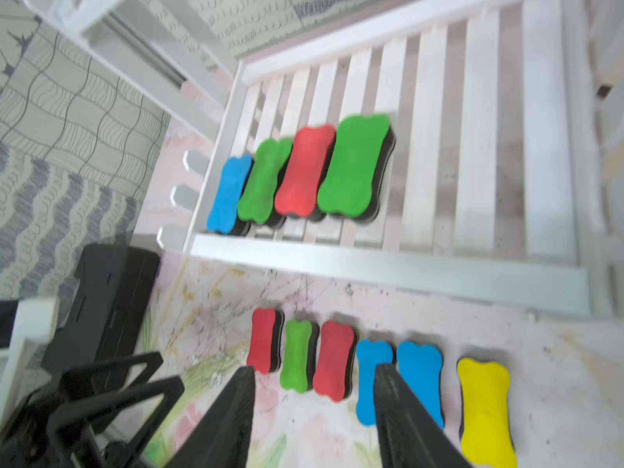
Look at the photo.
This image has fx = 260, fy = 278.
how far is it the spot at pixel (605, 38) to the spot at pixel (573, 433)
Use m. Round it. 0.25 metres
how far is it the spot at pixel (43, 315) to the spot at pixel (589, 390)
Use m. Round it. 0.42 metres
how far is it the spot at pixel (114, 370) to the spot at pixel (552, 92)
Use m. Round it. 0.42 metres
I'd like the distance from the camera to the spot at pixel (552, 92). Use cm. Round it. 15 centimetres
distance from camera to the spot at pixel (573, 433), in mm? 200 millimetres
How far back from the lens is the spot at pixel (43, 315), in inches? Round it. 8 inches
